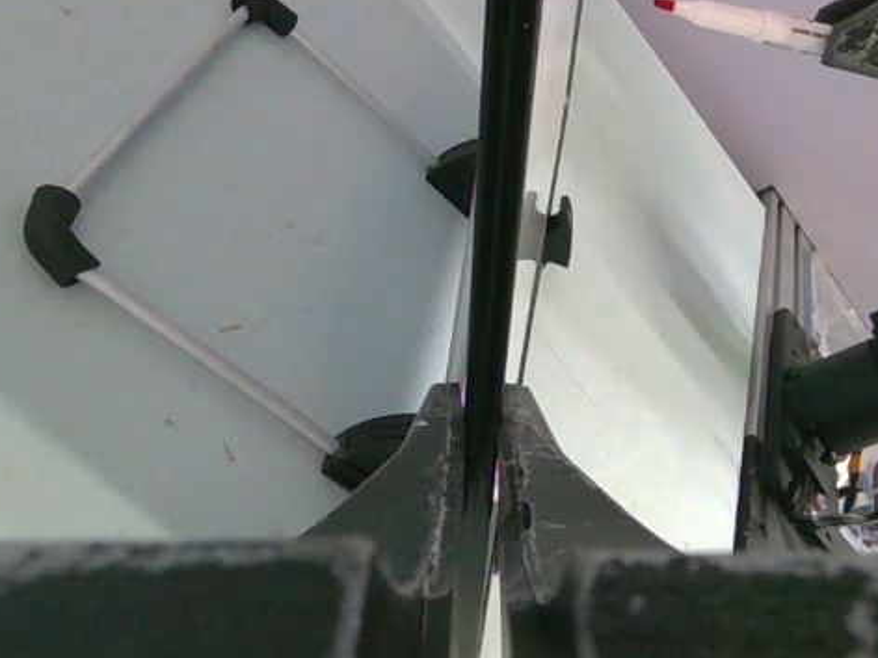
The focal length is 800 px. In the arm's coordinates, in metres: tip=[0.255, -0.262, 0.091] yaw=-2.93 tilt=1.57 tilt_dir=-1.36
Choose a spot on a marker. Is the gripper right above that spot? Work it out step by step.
Marker: pixel (772, 28)
Going straight down, the gripper lands at: (229, 548)
Gap right in the picture ≈ 0.075 m
Gap up in the picture ≈ 0.154 m
Picture right, in the arm's axes = (cos(yaw), sin(yaw)) = (cos(-2.93), sin(-2.93)) = (-0.978, -0.210)
Picture up, in the arm's axes = (-sin(yaw), cos(yaw)) = (0.210, -0.978)
Move = gap right × picture right + gap up × picture up = 0.075 × (-0.978, -0.210) + 0.154 × (0.210, -0.978) = (-0.041, -0.166) m
Goal = tip + move = (0.255, -0.262) + (-0.041, -0.166) = (0.214, -0.428) m
Distance to move = √((-0.041)² + (-0.166)²) = 0.171 m
Lined up (within 0.02 m)? 0.171 ≥ 0.02, so no
